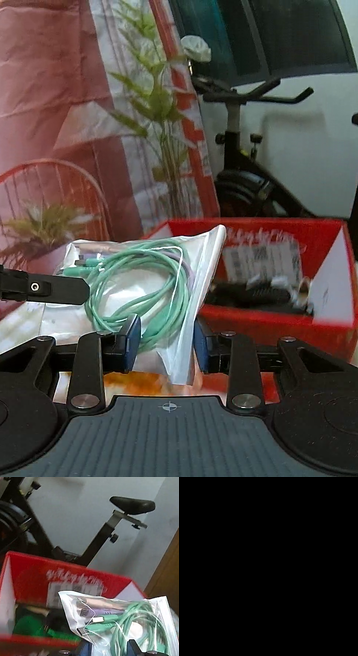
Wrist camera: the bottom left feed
Q1. distance camera the surface at (30, 491)
Report lengths in centimetres. Just the number.
A1. 100.7

Q2. Next, the distance between the surface at (67, 542) and the surface at (51, 544). Report lengths in centimetres. Just the number.
A2. 27.7

Q3. From where the camera is, is the surface at (14, 649) the more distant one compared to the surface at (121, 479)?
A3. no

Q4. Which one is more distant from the lens: the surface at (51, 544) or the surface at (67, 542)?
A4. surface at (67, 542)

Q5. Can you estimate how far the surface at (30, 491) is from the surface at (121, 479) (centimetres)? Just the number.
A5. 60.2

Q6. Tell me if the surface at (166, 495) is nearer to the camera than 60 centimeters.
A6. no

